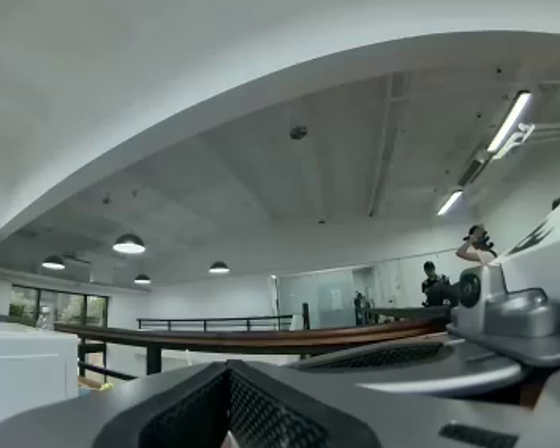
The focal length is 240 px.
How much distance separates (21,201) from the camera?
1.741m

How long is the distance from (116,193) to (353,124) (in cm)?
411.4

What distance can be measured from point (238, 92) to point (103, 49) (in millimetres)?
2086

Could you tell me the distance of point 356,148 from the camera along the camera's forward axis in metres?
3.841

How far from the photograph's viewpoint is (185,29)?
1.541 m

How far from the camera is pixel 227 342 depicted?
67.7 centimetres

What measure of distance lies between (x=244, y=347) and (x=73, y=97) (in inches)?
124.15

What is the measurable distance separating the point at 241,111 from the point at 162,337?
1.208 metres

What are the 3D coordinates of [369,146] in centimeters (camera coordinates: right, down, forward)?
(144.9, -123.1, 381.0)

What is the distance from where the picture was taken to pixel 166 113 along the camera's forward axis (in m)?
1.241

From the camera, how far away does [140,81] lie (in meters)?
1.507

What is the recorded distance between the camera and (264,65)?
1135mm

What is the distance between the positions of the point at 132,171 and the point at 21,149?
6.050 ft

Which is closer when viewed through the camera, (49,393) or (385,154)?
(49,393)

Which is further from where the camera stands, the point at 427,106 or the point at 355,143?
the point at 355,143

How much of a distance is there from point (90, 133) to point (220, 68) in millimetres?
1250

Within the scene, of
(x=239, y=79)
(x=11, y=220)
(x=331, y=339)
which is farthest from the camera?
(x=11, y=220)

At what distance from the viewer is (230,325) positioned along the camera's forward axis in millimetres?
5617

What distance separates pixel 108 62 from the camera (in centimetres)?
184.1

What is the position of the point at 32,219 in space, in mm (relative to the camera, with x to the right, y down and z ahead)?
(-2791, -113, 1823)

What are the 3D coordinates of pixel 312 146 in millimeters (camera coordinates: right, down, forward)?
(524, -1200, 3729)

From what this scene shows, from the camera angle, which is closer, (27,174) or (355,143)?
(27,174)

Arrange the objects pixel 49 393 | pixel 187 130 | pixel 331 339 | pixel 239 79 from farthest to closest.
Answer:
pixel 187 130 → pixel 239 79 → pixel 331 339 → pixel 49 393
